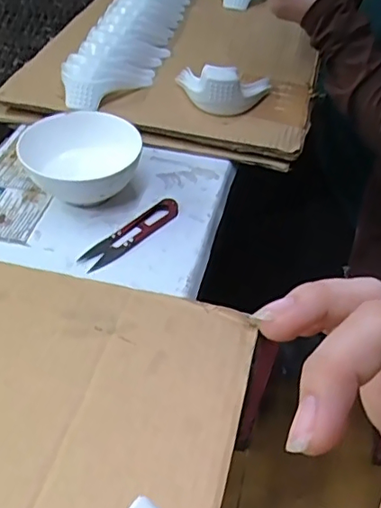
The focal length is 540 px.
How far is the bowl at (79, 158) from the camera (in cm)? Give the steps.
Endpoints: (15, 151), (142, 151)
Real size ≈ 12.7 cm
Size in pixels = 142 - 15 = 127 px
Depth = focal length * real size / size in pixels = 540 * 12.7 / 127 = 54.0 cm
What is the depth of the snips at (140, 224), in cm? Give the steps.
Endpoints: (82, 262), (175, 200)
Real size ≈ 10.8 cm
Size in pixels = sqrt((175 - 82)^2 + (262 - 200)^2) = 112 px
Depth = focal length * real size / size in pixels = 540 * 10.8 / 112 = 52.1 cm
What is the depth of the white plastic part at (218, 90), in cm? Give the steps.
Endpoints: (176, 78), (271, 87)
Real size ≈ 11.6 cm
Size in pixels = sqrt((271 - 176)^2 + (87 - 78)^2) = 95 px
Depth = focal length * real size / size in pixels = 540 * 11.6 / 95 = 65.9 cm
